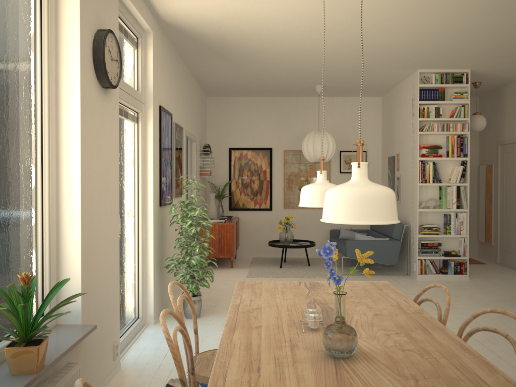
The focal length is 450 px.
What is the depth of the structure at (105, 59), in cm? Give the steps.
Edge pixels: (106, 29), (108, 88)
Real size ≈ 38.0 cm
Size in the image = sqrt((108 - 106)^2 + (88 - 29)^2) = 59 px
Depth = focal length * real size / size in the image = 450 * 38.0 / 59 = 289.8 cm
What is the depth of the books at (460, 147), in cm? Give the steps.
Edge pixels: (459, 135), (459, 157)
Real size ≈ 31.2 cm
Size in the image = 157 - 135 = 22 px
Depth = focal length * real size / size in the image = 450 * 31.2 / 22 = 638.2 cm
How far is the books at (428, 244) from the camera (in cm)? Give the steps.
Edge pixels: (418, 244), (441, 244)
Real size ≈ 32.7 cm
Size in the image = 441 - 418 = 23 px
Depth = focal length * real size / size in the image = 450 * 32.7 / 23 = 639.8 cm
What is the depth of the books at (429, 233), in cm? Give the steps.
Edge pixels: (419, 233), (439, 233)
Real size ≈ 28.8 cm
Size in the image = 439 - 419 = 20 px
Depth = focal length * real size / size in the image = 450 * 28.8 / 20 = 648.0 cm
